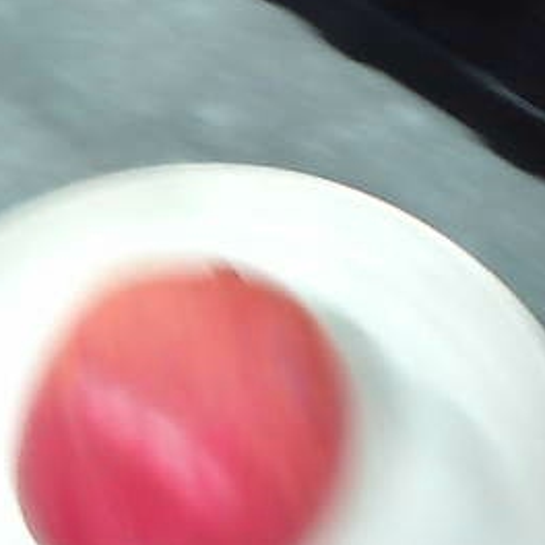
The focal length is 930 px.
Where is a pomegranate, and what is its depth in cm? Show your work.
Position in the image: (180, 455)
Opposite edges: (40, 382), (334, 487)
Apparent size = sqrt((334 - 40)^2 + (487 - 382)^2) = 312 px
Real size ≈ 6.8 cm
Depth = focal length * real size / apparent size = 930 * 6.8 / 312 = 20.3 cm
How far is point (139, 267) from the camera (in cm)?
28.3
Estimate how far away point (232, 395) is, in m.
0.19
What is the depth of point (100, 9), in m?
0.35
